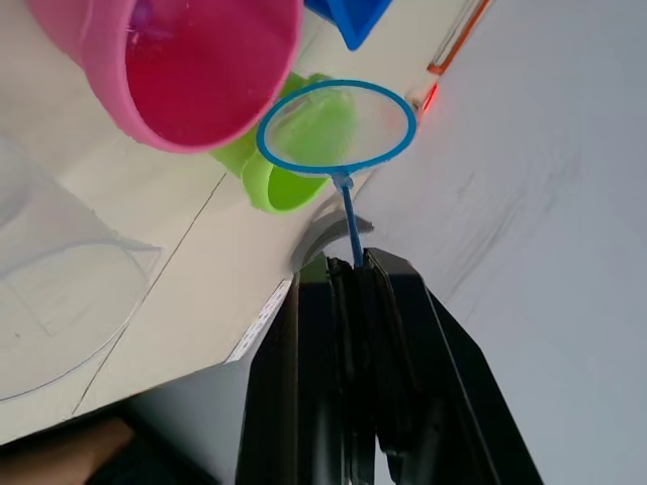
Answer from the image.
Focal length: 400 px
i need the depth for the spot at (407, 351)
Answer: Somewhere near 6.2 centimeters.
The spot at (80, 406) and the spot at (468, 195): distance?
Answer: My estimate is 66.1 centimeters.
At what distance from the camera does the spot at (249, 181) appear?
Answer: The depth is 29.5 centimeters.
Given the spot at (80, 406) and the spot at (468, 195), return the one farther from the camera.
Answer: The spot at (468, 195), it's more distant.
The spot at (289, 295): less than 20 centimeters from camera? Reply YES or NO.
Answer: YES
